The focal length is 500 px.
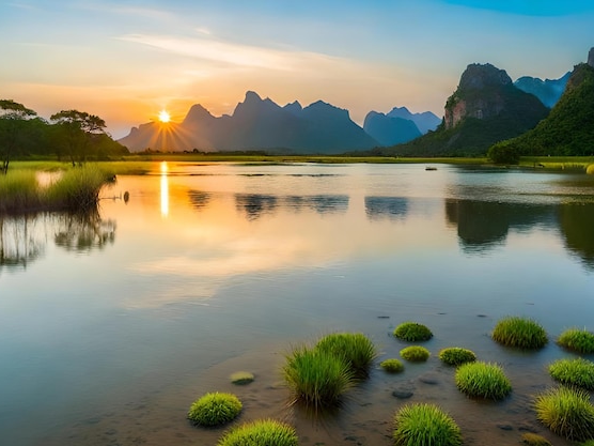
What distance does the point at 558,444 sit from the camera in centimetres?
844

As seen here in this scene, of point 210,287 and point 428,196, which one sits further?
point 428,196

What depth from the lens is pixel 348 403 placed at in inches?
392

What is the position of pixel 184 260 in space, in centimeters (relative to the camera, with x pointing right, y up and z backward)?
(-540, -179, -2427)

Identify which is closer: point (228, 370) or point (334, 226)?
point (228, 370)

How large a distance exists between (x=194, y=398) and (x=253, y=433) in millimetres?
2377

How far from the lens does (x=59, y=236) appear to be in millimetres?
30734

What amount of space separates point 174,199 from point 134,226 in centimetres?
1781

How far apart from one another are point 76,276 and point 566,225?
31.4 meters

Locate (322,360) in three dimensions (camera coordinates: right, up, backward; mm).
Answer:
(511, -2799, -10243)

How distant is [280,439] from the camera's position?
8.23 m

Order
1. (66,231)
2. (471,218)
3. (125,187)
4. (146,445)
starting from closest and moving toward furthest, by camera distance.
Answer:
(146,445)
(66,231)
(471,218)
(125,187)

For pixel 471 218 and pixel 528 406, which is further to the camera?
pixel 471 218

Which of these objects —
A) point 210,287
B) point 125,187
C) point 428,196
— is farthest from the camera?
point 125,187

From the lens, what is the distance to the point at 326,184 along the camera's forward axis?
7688cm

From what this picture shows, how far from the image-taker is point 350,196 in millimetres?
57851

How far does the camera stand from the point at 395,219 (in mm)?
38547

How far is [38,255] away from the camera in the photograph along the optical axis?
25.8 meters

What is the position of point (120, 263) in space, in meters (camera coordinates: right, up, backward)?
(-8.31, -1.91, -23.85)

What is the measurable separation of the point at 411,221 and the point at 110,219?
22682 millimetres

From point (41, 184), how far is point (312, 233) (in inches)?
1044

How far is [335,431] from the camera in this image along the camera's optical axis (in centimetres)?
898

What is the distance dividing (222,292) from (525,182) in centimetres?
6979
